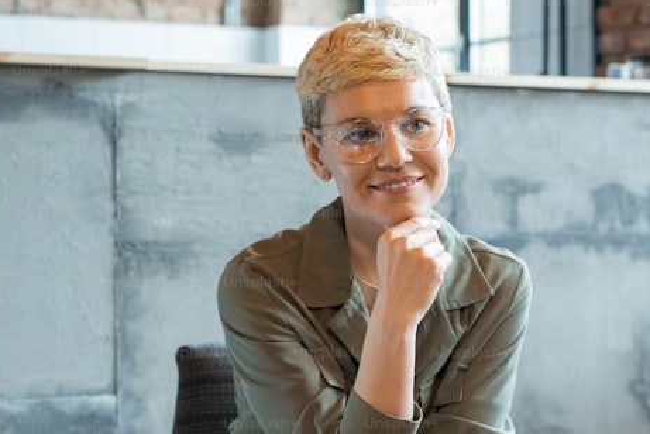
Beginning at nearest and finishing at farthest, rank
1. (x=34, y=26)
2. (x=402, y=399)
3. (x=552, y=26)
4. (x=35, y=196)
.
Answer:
1. (x=402, y=399)
2. (x=35, y=196)
3. (x=552, y=26)
4. (x=34, y=26)

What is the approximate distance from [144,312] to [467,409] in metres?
1.12

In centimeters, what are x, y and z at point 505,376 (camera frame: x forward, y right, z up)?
(212, 27, -24)

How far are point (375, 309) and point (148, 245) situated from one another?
1127 millimetres

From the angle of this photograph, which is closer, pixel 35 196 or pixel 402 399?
pixel 402 399

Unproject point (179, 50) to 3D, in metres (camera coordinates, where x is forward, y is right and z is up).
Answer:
(7.60, -0.75, 0.87)

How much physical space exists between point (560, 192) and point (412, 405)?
1.55 meters

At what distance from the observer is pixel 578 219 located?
3.47m

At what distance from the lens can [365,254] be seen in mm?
2262

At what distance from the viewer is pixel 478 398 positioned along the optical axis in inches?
82.1

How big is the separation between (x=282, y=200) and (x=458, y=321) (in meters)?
1.08

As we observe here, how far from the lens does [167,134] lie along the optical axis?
10.0ft

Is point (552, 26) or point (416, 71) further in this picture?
point (552, 26)

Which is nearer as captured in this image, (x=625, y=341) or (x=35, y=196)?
(x=35, y=196)

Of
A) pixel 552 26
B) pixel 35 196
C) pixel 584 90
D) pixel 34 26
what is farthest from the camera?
pixel 34 26

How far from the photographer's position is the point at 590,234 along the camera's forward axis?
3.49 m

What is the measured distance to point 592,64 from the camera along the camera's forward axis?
5.42 metres

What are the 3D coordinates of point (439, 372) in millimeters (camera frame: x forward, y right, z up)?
(2126, 168, -230)

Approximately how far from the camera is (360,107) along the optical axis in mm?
2194

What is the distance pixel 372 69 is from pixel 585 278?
57.8 inches

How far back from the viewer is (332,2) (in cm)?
809

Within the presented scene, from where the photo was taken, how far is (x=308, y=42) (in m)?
7.79

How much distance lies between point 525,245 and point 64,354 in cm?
113
